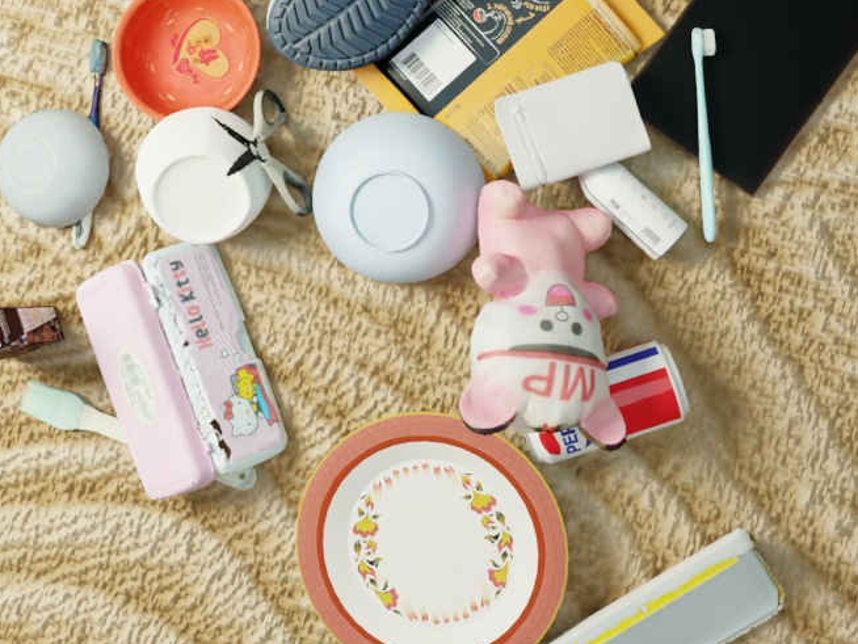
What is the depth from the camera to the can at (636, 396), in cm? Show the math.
Opposite edges: (524, 434), (682, 381)
True size across the view: about 13.7 cm
Size in pixels = sqrt((682 - 524)^2 + (434 - 381)^2) = 167 px
Focal length: about 1200 px
Depth = focal length * true size / size in pixels = 1200 * 13.7 / 167 = 98.4 cm
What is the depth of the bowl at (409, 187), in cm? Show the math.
Opposite edges: (313, 181), (486, 181)
True size across the view: about 14.3 cm
Size in pixels = 486 - 313 = 173 px
Depth = focal length * true size / size in pixels = 1200 * 14.3 / 173 = 99.2 cm
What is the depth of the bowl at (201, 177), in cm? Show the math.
Opposite edges: (134, 178), (270, 179)
True size across the view: about 11.3 cm
Size in pixels = sqrt((270 - 134)^2 + (179 - 178)^2) = 136 px
Depth = focal length * true size / size in pixels = 1200 * 11.3 / 136 = 99.7 cm
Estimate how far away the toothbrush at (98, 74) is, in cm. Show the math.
Opposite edges: (100, 39), (81, 248)
True size across the view: about 18.7 cm
Size in pixels = sqrt((100 - 81)^2 + (248 - 39)^2) = 210 px
Depth = focal length * true size / size in pixels = 1200 * 18.7 / 210 = 106.9 cm
